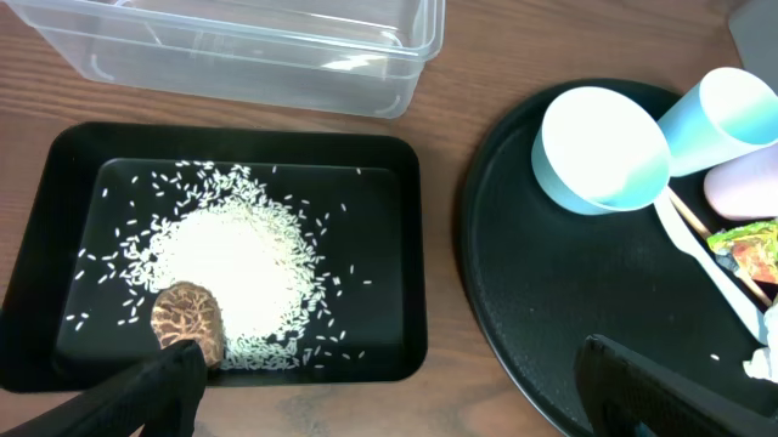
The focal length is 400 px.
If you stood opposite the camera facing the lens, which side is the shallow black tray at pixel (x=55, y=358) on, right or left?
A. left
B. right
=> B
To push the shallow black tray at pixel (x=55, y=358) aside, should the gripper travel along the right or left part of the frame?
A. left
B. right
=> A
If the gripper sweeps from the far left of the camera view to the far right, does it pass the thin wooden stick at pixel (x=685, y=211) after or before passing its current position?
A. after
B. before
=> A
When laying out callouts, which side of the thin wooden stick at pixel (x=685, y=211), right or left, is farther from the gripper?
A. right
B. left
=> A
